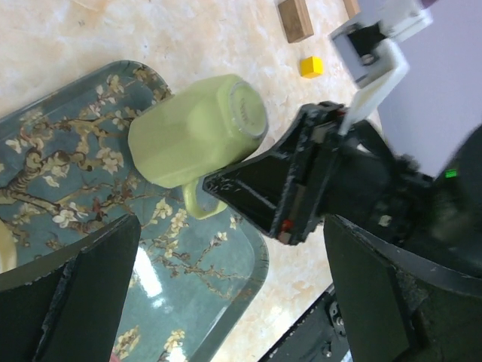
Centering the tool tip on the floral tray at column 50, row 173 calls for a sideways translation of six inches to the left.
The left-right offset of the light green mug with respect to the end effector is one inch to the left.
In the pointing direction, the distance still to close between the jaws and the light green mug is four inches.
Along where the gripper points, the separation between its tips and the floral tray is four inches.
